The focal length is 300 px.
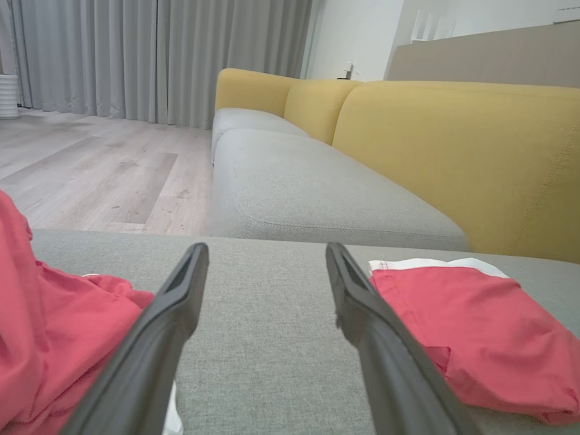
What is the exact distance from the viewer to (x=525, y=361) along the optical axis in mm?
213

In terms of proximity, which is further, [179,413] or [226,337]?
[226,337]

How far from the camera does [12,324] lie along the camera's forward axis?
132 millimetres

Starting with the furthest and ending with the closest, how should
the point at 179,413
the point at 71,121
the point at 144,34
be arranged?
the point at 144,34
the point at 71,121
the point at 179,413

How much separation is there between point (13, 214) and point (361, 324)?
23.6 centimetres

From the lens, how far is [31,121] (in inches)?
93.78

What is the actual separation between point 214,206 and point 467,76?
3.672ft

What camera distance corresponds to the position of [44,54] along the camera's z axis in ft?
9.131

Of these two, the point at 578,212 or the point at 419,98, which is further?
the point at 419,98

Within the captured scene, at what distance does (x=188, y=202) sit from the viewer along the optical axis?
138.7 cm

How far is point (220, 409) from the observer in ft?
0.555

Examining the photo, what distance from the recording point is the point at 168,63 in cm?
312.4

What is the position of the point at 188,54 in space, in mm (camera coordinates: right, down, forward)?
(-1092, -1761, 3138)

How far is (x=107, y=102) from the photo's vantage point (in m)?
3.114

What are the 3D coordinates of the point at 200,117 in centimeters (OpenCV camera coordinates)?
(-104.8, -117.2, 342.6)

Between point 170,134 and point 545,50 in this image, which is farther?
point 170,134

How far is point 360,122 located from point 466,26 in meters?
0.846

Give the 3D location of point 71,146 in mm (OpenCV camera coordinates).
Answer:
(-1508, -496, 1922)

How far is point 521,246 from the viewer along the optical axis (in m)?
0.669

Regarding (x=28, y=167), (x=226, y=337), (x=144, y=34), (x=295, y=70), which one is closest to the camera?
(x=226, y=337)

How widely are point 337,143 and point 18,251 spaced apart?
5.019 ft

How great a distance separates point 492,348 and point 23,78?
4.187 metres

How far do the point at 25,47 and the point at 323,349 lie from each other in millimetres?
4083
